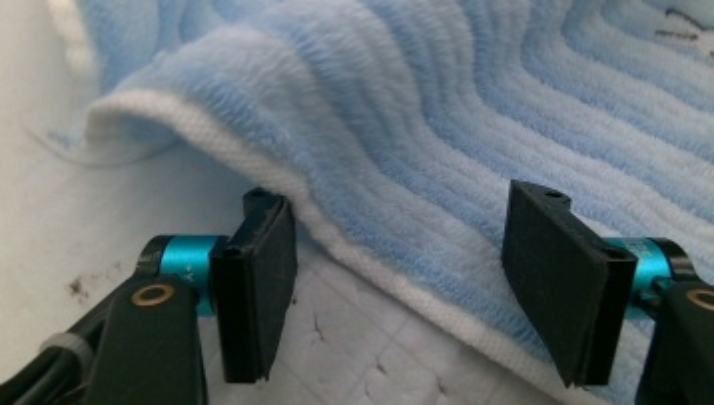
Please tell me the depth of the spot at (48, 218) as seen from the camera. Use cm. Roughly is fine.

I'd estimate 11 centimetres.

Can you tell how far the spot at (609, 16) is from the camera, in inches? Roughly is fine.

6 inches or so.

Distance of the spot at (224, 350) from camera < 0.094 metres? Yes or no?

Yes.

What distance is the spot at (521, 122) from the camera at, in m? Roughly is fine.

0.13 metres.

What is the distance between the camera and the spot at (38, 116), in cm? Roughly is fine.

Roughly 13 centimetres.

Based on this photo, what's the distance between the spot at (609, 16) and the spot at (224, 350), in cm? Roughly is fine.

Straight line: 16 centimetres.

